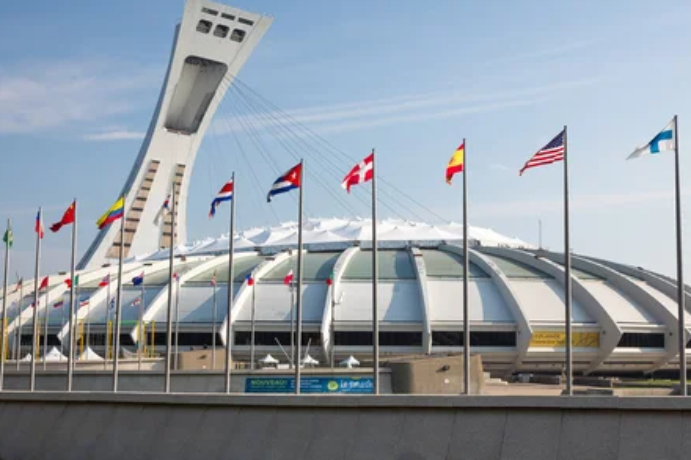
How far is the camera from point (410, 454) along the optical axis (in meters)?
15.4

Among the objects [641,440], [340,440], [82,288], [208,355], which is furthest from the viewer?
[82,288]

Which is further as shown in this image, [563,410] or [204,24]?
[204,24]

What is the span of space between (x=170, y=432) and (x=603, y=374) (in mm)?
35951

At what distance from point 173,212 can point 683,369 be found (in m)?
14.5

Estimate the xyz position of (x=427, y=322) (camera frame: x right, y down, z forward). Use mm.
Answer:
(4091, 4597, 47693)

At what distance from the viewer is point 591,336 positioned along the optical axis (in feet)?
156

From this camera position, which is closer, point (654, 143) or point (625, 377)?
point (654, 143)

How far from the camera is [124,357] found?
160 feet

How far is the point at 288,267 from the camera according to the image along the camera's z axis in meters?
55.9

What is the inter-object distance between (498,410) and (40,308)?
148ft

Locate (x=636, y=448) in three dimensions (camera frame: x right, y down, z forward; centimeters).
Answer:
(413, 309, 1357)

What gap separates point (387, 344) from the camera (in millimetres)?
48334

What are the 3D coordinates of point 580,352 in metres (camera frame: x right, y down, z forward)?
(11.70, 6.10, 47.76)

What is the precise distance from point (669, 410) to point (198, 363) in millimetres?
32530

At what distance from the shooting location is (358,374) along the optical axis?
3455 cm

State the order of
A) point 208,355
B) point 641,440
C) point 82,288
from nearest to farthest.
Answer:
point 641,440 < point 208,355 < point 82,288

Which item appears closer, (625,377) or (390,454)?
(390,454)

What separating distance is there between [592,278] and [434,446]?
39.7m

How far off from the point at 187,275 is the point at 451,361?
2891cm

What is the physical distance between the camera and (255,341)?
164 feet

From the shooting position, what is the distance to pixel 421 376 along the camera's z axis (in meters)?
28.3

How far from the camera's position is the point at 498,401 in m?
14.9
